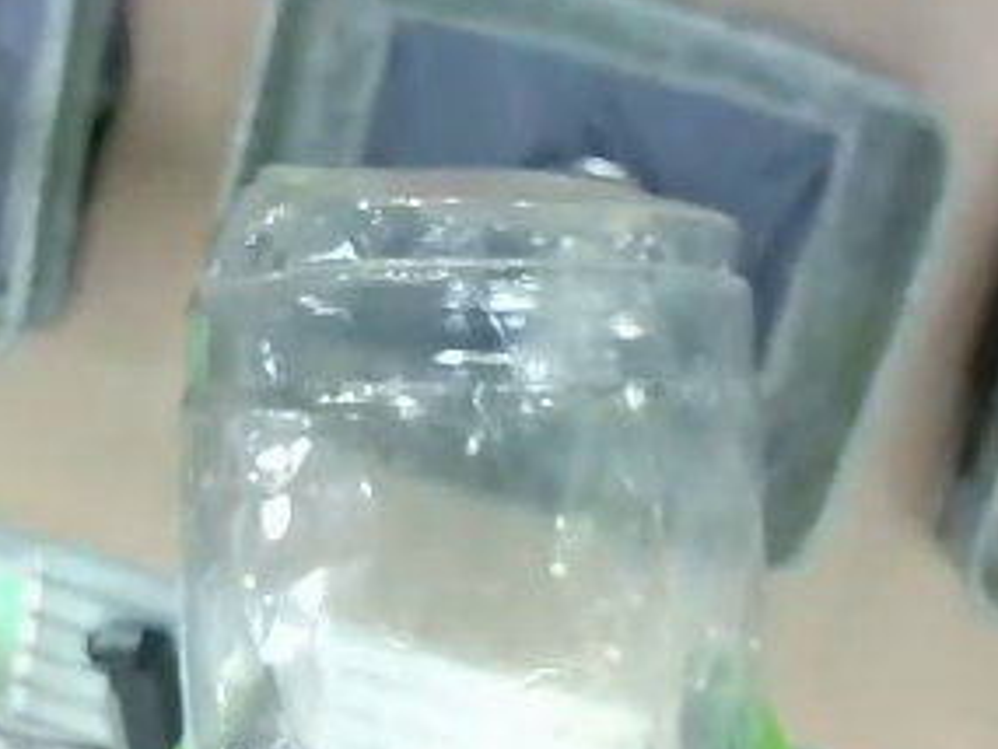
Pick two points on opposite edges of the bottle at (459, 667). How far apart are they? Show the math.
Physical span ≈ 5.3 cm
Opposite edges: (183, 664), (754, 672)
Span in the image = √((754 − 183)² + (672 − 664)²) = 571 px
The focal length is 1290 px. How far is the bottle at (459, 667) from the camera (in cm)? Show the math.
Distance = focal length × physical span / span in the image = 1290 × 5.3 / 571 = 12.0 cm
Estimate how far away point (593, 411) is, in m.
0.114
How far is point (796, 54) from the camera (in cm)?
47.0
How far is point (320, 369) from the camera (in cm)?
11.7
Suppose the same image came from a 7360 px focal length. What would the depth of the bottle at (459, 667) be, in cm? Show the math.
Distance = focal length × physical span / span in the image = 7360 × 5.3 / 571 = 68.3 cm
